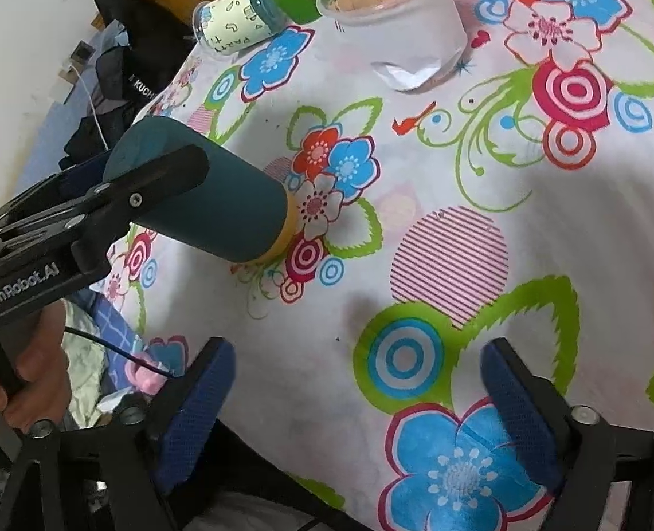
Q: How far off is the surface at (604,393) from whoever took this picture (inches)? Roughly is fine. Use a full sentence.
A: The estimated depth of the surface at (604,393) from the camera is 4 inches.
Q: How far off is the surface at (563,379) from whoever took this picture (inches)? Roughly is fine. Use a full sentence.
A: The estimated depth of the surface at (563,379) from the camera is 5 inches.
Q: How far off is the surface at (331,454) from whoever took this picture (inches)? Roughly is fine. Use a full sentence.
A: The estimated depth of the surface at (331,454) from the camera is 7 inches.
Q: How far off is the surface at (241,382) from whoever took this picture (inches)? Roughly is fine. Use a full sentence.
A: The estimated depth of the surface at (241,382) from the camera is 8 inches.
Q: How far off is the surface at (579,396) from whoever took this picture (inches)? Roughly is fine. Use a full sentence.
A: The estimated depth of the surface at (579,396) from the camera is 5 inches.
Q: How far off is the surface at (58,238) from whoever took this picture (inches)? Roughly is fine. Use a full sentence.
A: The estimated depth of the surface at (58,238) from the camera is 3 inches.
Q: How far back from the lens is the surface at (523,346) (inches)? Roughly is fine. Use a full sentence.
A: The z-distance from the camera to the surface at (523,346) is 5 inches.
